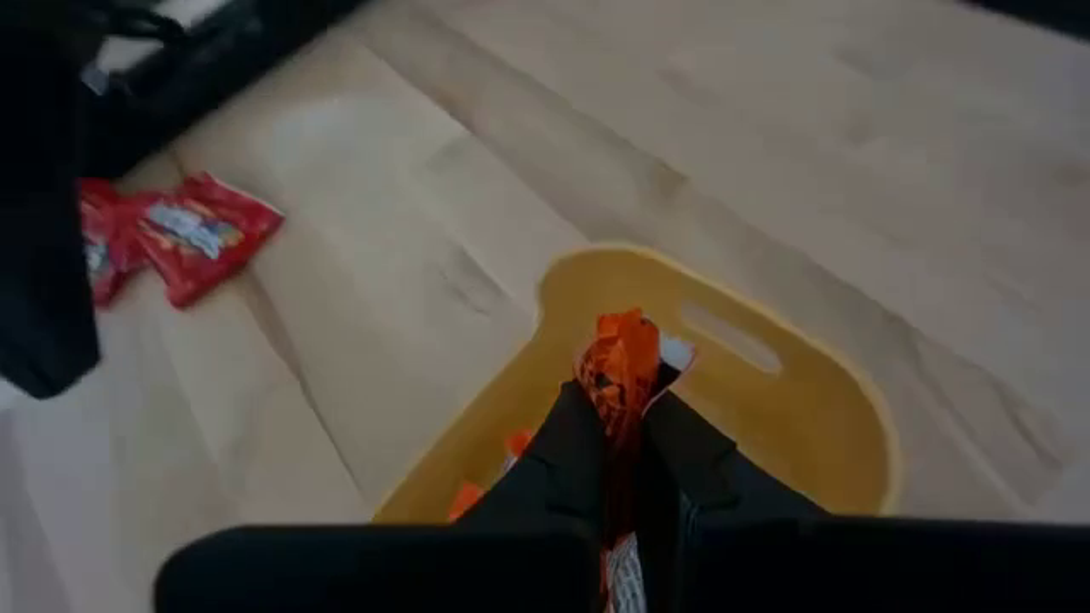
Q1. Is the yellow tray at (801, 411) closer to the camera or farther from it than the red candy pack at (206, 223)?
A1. closer

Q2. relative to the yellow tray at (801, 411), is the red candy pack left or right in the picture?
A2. left

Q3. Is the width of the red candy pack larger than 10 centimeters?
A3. no

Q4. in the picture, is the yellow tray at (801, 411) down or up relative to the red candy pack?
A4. down

